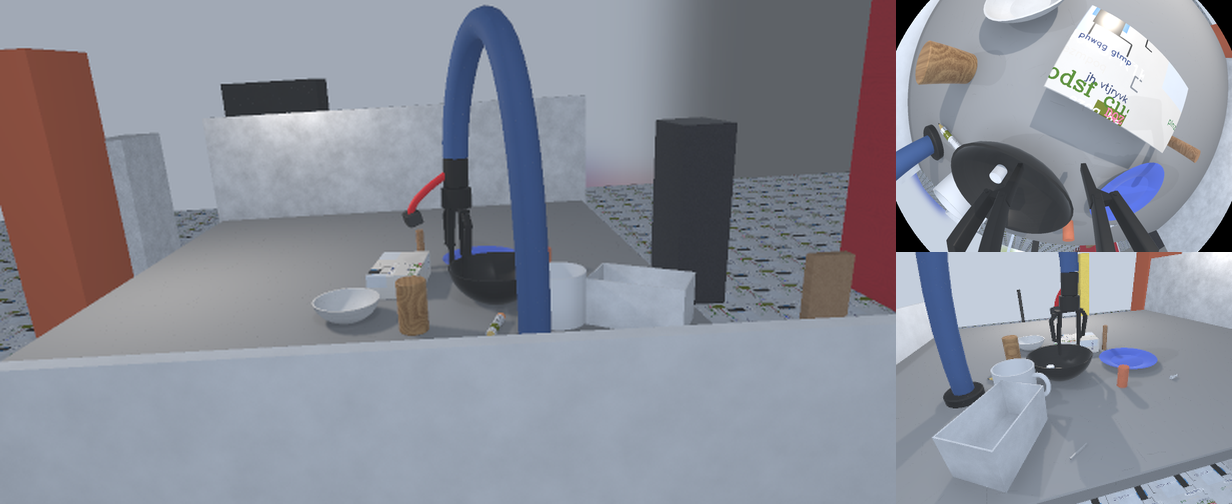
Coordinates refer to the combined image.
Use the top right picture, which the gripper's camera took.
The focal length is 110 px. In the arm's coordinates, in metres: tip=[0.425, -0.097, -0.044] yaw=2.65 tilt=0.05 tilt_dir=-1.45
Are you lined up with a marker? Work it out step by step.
Marker: pixel (949, 136)
Going straight down, the gripper lands at: (1054, 151)
Offset right in the image ~ -0.201 m
Offset up in the image ~ 0.020 m
Image right, in the arm's axes = (cos(yaw), sin(yaw)) = (cos(2.65), sin(2.65)) = (-0.882, 0.472)
Image up, in the arm's axes = (-sin(yaw), cos(yaw)) = (-0.472, -0.882)
Move = offset right * image right + offset up * image up = -0.201 * (-0.882, 0.472) + 0.020 * (-0.472, -0.882) = (0.168, -0.113) m
Target = tip + move = (0.425, -0.097) + (0.168, -0.113) = (0.593, -0.210) m
Length of the move = sqrt(0.168**2 + (-0.113)**2) = 0.202 m
Lined up (within 0.02 m)? 0.202 >= 0.02, so no
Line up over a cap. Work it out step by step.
Cap: pixel (998, 174)
Going straight down, the gripper lands at: (1054, 151)
Offset right in the image ~ -0.082 m
Offset up in the image ~ -0.028 m
Image right, in the arm's axes = (cos(yaw), sin(yaw)) = (cos(2.65), sin(2.65)) = (-0.882, 0.472)
Image up, in the arm's axes = (-sin(yaw), cos(yaw)) = (-0.472, -0.882)
Move = offset right * image right + offset up * image up = -0.082 * (-0.882, 0.472) + (-0.028) * (-0.472, -0.882) = (0.086, -0.014) m
Target = tip + move = (0.425, -0.097) + (0.086, -0.014) = (0.511, -0.111) m
Length of the move = sqrt(0.086**2 + (-0.014)**2) = 0.087 m
Lined up before moving (within 0.02 m)? 0.087 >= 0.02, so no
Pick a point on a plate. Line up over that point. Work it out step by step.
Plate: pixel (1136, 186)
Going straight down, the gripper lands at: (1054, 151)
Offset right in the image ~ 0.157 m
Offset up in the image ~ -0.087 m
Image right, in the arm's axes = (cos(yaw), sin(yaw)) = (cos(2.65), sin(2.65)) = (-0.882, 0.472)
Image up, in the arm's axes = (-sin(yaw), cos(yaw)) = (-0.472, -0.882)
Move = offset right * image right + offset up * image up = 0.157 * (-0.882, 0.472) + (-0.087) * (-0.472, -0.882) = (-0.097, 0.151) m
Target = tip + move = (0.425, -0.097) + (-0.097, 0.151) = (0.328, 0.054) m
Length of the move = sqrt((-0.097)**2 + 0.151**2) = 0.179 m
Lined up before moving (within 0.02 m)? 0.179 >= 0.02, so no
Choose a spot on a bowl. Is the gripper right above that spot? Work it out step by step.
Bowl: pixel (1031, 193)
Going straight down, the gripper lands at: (1054, 151)
Offset right in the image ~ -0.042 m
Offset up in the image ~ -0.084 m
Image right, in the arm's axes = (cos(yaw), sin(yaw)) = (cos(2.65), sin(2.65)) = (-0.882, 0.472)
Image up, in the arm's axes = (-sin(yaw), cos(yaw)) = (-0.472, -0.882)
Move = offset right * image right + offset up * image up = -0.042 * (-0.882, 0.472) + (-0.084) * (-0.472, -0.882) = (0.077, 0.054) m
Target = tip + move = (0.425, -0.097) + (0.077, 0.054) = (0.502, -0.043) m
Length of the move = sqrt(0.077**2 + 0.054**2) = 0.094 m
Lined up (within 0.02 m)? 0.094 >= 0.02, so no
